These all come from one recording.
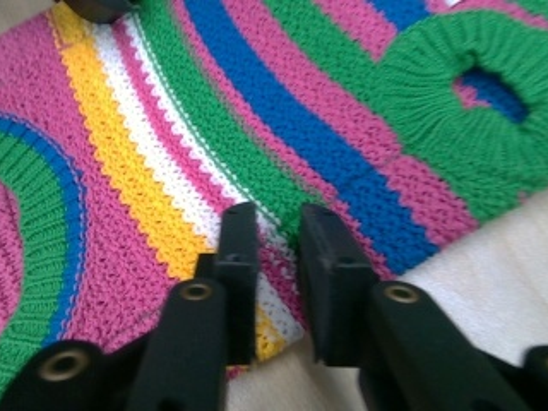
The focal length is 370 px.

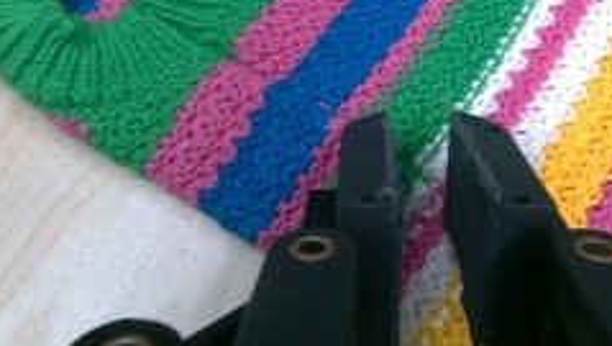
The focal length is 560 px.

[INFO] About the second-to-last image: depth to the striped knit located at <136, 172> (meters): 0.105
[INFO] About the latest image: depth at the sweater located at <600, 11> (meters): 0.115
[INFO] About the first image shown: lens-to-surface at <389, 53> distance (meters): 0.130
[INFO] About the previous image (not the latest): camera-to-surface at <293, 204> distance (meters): 0.098
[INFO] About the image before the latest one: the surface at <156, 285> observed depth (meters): 0.091
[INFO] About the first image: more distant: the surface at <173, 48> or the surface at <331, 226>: surface at <173, 48>
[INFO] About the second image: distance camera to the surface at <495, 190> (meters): 0.072
